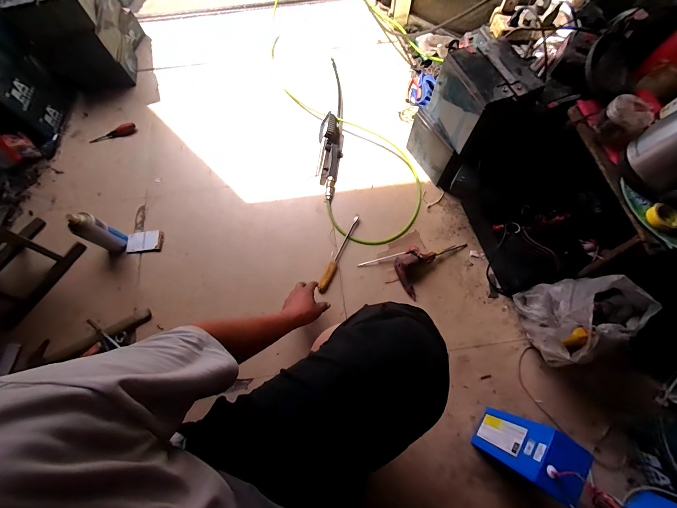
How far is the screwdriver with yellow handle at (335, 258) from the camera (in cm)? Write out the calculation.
Edges: (358, 215), (319, 292)
Real size ≈ 26.5 cm
Size in pixels = √((358 - 319)² + (292 - 215)²) = 86 px
Focal length ≈ 300 px
Distance = focal length × real size / size in pixels = 300 × 26.5 / 86 = 92.4 cm
